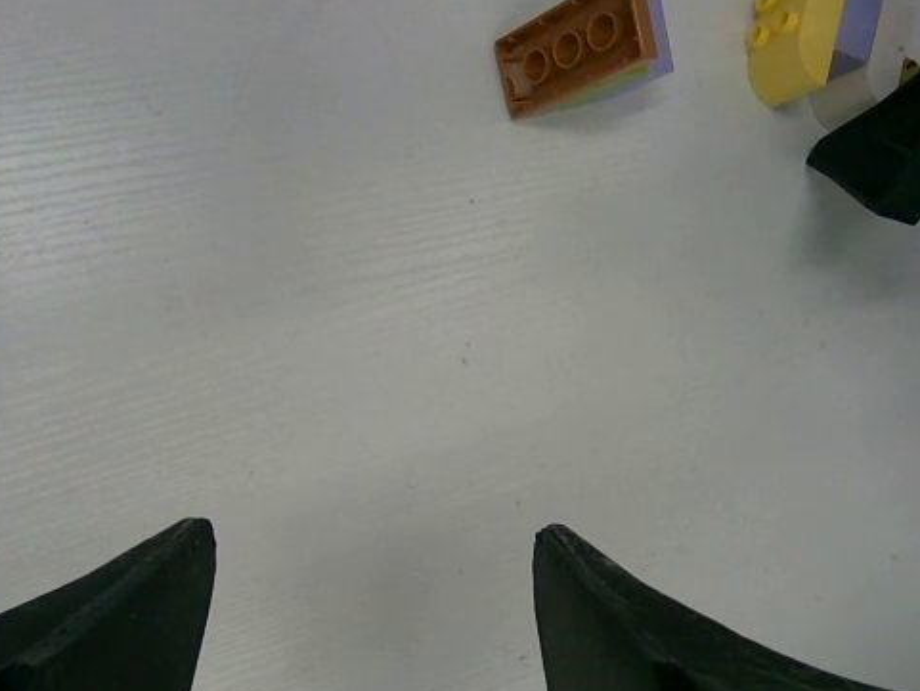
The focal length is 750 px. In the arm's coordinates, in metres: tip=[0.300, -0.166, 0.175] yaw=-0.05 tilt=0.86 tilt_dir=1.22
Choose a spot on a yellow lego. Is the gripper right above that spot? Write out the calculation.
Yellow lego: pixel (796, 23)
Going straight down, the gripper lands at: (255, 465)
Gap right in the image ~ 0.223 m
Gap up in the image ~ 0.186 m
Image right, in the arm's axes = (cos(yaw), sin(yaw)) = (cos(-0.05), sin(-0.05)) = (0.999, -0.050)
Image up, in the arm's axes = (-sin(yaw), cos(yaw)) = (0.050, 0.999)
Move = gap right * image right + gap up * image up = 0.223 * (0.999, -0.050) + 0.186 * (0.050, 0.999) = (0.232, 0.175) m
New position = tip + move = (0.300, -0.166) + (0.232, 0.175) = (0.532, 0.009) m
Length of the move = sqrt(0.232**2 + 0.175**2) = 0.291 m
Lined up (within 0.02 m)? 0.291 >= 0.02, so no
